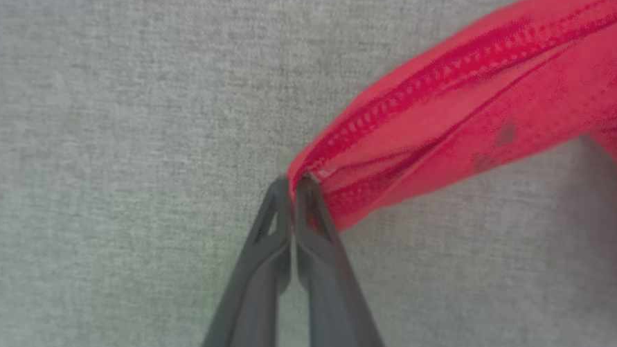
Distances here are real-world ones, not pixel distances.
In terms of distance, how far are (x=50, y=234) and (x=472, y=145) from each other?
13.5 cm

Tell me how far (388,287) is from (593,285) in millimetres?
62

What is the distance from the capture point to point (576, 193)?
0.320 feet

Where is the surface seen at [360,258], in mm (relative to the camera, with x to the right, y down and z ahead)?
(16, 26, 105)

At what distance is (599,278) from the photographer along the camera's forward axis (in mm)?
100

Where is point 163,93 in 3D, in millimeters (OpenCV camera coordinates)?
(-44, -25, 103)

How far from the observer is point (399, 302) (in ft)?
0.350

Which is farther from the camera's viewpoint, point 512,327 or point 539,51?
point 512,327

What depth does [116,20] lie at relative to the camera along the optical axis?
0.102 m

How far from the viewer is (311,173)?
0.095m

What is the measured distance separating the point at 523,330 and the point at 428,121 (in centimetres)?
7.3

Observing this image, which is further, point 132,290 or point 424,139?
point 132,290

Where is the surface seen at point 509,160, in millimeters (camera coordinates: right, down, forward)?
(55, -4, 93)

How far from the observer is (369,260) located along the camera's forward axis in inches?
4.14

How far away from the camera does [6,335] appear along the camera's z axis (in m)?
0.115

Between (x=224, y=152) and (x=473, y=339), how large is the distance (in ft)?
0.319

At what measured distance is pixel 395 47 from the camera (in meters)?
0.097

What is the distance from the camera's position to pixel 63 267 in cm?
11.3

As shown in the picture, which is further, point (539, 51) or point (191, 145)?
point (191, 145)

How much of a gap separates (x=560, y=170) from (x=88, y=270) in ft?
0.493

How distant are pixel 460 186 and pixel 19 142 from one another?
0.461ft
